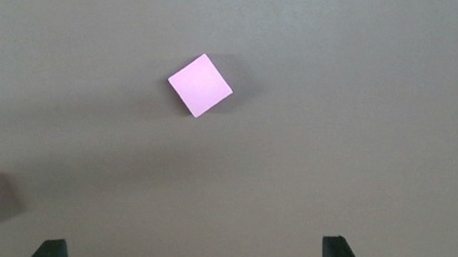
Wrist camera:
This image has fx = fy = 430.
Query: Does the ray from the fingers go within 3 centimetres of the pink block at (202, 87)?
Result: Yes.
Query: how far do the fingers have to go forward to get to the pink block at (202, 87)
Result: Around 40.1 centimetres.
